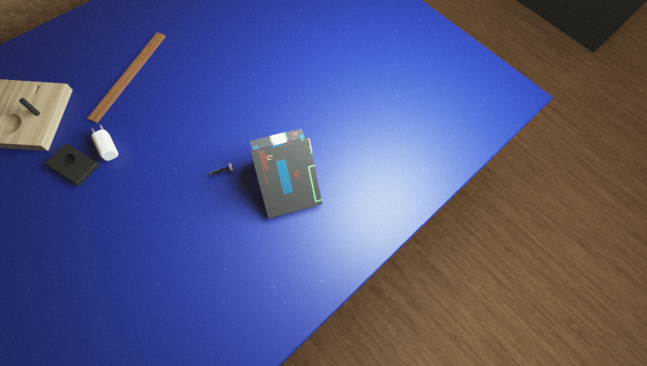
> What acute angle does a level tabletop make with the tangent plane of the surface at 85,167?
1 degree
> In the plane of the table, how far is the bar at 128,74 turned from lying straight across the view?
68 degrees
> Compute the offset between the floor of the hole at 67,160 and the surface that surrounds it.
0.3 inches
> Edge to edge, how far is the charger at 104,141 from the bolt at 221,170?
5.8 inches
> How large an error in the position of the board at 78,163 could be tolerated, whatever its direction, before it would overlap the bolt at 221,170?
6.8 inches
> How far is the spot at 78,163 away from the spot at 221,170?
8.6 inches
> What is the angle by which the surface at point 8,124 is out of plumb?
90 degrees
